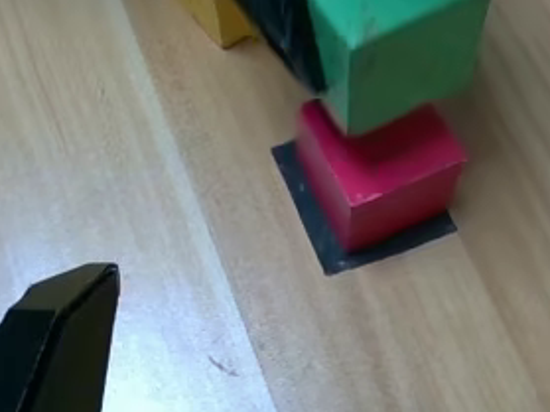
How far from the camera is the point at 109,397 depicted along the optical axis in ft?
0.812

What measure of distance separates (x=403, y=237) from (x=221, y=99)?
86 millimetres

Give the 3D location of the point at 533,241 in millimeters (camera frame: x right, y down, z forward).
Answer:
(88, 12, 265)

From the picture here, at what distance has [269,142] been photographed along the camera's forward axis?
0.938 ft

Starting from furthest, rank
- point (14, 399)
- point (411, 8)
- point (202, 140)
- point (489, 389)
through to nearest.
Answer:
1. point (202, 140)
2. point (489, 389)
3. point (411, 8)
4. point (14, 399)

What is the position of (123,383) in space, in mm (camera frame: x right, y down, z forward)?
(-50, 58, 249)

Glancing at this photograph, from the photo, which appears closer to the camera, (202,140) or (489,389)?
(489,389)

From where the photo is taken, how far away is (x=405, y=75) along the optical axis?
7.89 inches

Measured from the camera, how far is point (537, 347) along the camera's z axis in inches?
9.81

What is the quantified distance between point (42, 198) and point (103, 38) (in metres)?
0.071

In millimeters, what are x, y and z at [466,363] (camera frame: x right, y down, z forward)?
(62, 51, 248)

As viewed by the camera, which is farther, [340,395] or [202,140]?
[202,140]

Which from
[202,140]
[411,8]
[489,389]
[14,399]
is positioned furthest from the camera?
[202,140]

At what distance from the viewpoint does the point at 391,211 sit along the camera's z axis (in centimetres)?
24.8

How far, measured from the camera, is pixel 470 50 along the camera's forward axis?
205mm

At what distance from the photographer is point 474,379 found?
245mm

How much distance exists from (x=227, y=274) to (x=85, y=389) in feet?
0.517

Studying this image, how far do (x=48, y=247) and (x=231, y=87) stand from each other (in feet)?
0.295

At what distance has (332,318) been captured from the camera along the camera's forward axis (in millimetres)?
256

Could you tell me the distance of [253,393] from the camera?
0.246 meters

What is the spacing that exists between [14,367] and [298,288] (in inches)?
6.87

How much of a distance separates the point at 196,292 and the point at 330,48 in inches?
4.10

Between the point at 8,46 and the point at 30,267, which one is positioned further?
the point at 8,46
